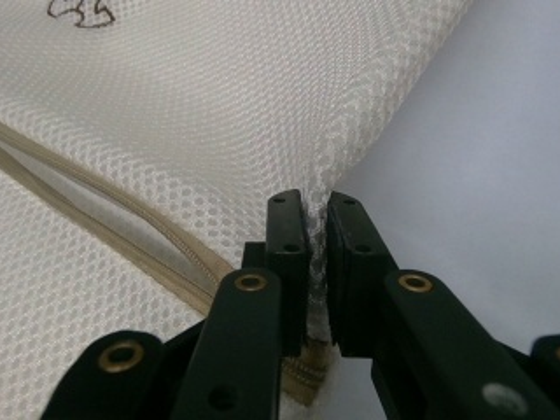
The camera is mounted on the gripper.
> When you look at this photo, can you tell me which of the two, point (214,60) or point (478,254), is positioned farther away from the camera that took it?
point (214,60)
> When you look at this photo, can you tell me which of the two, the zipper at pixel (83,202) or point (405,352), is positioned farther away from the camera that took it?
the zipper at pixel (83,202)
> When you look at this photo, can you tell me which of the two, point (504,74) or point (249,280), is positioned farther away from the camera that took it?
point (504,74)
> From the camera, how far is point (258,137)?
15.8 centimetres
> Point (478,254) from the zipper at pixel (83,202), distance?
14.3 centimetres
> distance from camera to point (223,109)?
16.8 centimetres
